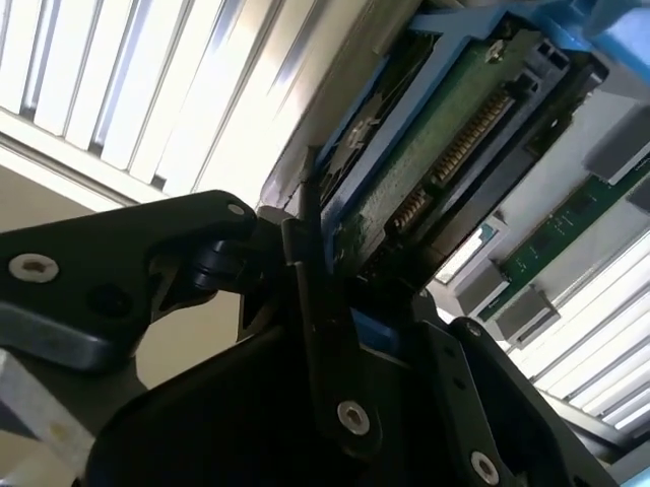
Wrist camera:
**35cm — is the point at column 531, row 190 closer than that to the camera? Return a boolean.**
True

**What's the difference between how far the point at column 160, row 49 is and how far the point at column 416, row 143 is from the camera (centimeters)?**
10.3cm.

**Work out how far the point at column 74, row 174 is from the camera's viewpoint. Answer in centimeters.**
26.4cm.

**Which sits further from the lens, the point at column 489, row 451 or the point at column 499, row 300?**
The point at column 499, row 300.

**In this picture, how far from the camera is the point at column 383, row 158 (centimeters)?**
12.8cm.

